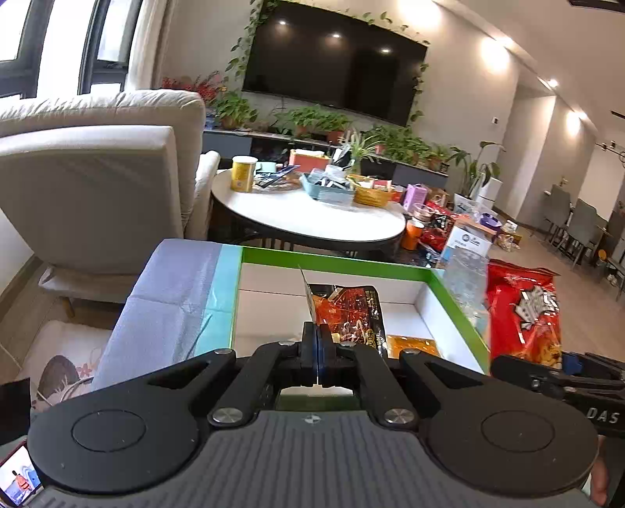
What depth would a depth sensor at the camera report for the lavender cloth near <171, 296>? Use a full sentence.
Answer:
From the lens, the lavender cloth near <171, 296> is about 35.1 centimetres away.
What depth would a depth sensor at the camera report for the green-rimmed box near <332, 263>? Use a full sentence.
Answer:
From the lens, the green-rimmed box near <332, 263> is about 39.0 centimetres away.
What depth would a depth sensor at the camera report for the cream armchair near <97, 176>? Use a full sentence.
Answer:
From the lens, the cream armchair near <97, 176> is about 44.6 centimetres away.
What depth would a depth sensor at the camera report for the small black-and-red snack packet near <346, 312>? Use a full sentence.
Answer:
From the lens, the small black-and-red snack packet near <346, 312> is about 16.2 centimetres away.
What depth would a depth sensor at the camera report for the spot at <461, 150>? Use a full sentence.
Answer:
From the lens, the spot at <461, 150> is about 277.4 centimetres away.
What depth would a depth sensor at the camera report for the spot at <268, 33>? Use a full sentence.
Answer:
From the lens, the spot at <268, 33> is about 188.0 centimetres away.
The round white table near <308, 215> or the red bag near <525, 308>: which one is nearer the camera? Use a full sentence.
Answer:
Of the red bag near <525, 308> and the round white table near <308, 215>, the one nearer the lens is the red bag.
For this photo, is the spot at <243, 167> or the spot at <424, 88> closer to the camera? Use a full sentence.
Answer:
The spot at <243, 167> and the spot at <424, 88> differ in depth, and the closer of them is the spot at <243, 167>.
